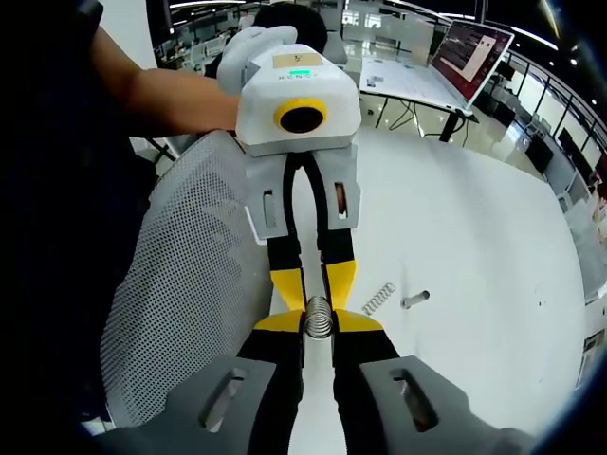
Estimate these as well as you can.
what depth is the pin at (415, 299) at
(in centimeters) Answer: 20.8 cm.
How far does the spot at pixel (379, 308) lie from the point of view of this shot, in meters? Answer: 0.243 m.
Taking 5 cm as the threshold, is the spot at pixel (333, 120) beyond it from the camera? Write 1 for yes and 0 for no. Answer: 1
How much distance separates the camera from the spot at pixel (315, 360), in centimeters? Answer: 20.8 cm.
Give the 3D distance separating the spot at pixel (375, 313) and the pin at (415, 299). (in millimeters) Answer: 60 mm.
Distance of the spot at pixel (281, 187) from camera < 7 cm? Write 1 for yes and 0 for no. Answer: 0
